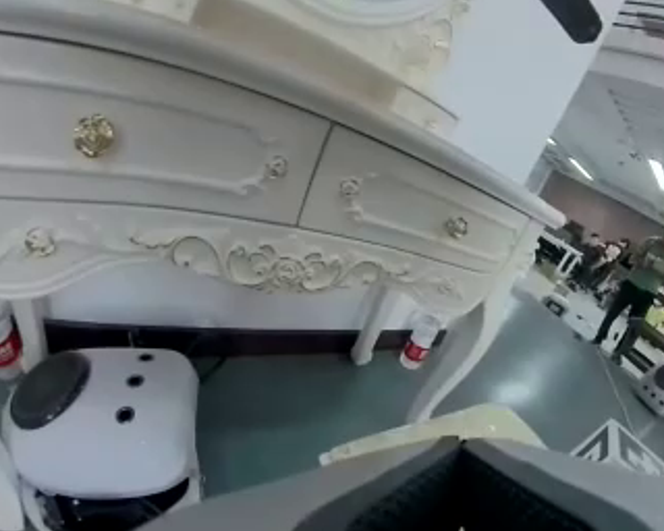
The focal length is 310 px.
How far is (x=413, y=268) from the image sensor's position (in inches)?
16.92

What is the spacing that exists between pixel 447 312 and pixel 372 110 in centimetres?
33.8

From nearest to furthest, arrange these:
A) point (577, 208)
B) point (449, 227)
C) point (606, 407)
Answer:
1. point (449, 227)
2. point (606, 407)
3. point (577, 208)

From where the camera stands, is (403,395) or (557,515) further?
(403,395)

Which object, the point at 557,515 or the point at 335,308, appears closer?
the point at 557,515

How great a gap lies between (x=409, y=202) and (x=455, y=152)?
0.082 m

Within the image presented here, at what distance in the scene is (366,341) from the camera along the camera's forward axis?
3.326 feet

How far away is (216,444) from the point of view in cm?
70.4

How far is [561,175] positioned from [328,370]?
5.766 m

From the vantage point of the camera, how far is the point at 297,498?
73 millimetres

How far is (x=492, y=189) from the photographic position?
378 millimetres

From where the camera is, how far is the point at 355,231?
1.254 ft

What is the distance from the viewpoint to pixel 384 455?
91 millimetres

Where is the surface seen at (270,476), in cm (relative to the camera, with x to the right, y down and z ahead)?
(-17.2, 46.9, 67.1)

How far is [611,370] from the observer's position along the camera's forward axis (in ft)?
5.400

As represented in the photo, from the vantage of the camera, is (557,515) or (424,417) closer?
(557,515)

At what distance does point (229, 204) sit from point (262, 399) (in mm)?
681

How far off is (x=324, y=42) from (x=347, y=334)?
0.839 m

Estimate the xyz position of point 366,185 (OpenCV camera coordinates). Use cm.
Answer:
(3.5, -9.0, 35.3)

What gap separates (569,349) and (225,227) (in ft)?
7.887

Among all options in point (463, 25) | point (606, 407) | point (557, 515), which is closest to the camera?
point (557, 515)

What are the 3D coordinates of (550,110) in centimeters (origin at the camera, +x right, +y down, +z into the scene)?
(71.5, -58.0, 85.6)

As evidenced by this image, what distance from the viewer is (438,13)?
1.926 feet
